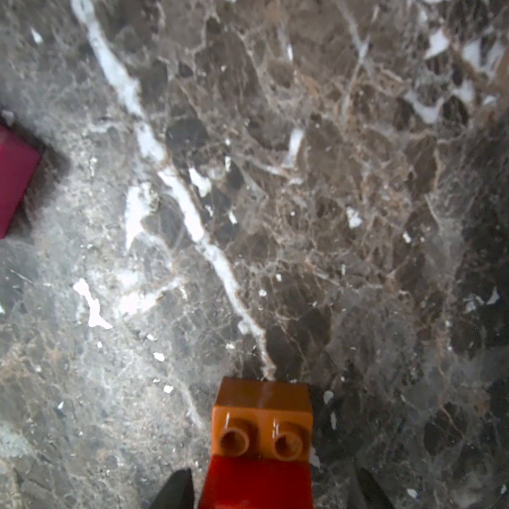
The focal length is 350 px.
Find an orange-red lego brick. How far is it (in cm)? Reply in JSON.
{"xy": [263, 412], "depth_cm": 10.6}
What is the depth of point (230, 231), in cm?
11.6
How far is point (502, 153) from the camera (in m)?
0.109
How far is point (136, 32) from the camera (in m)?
0.105
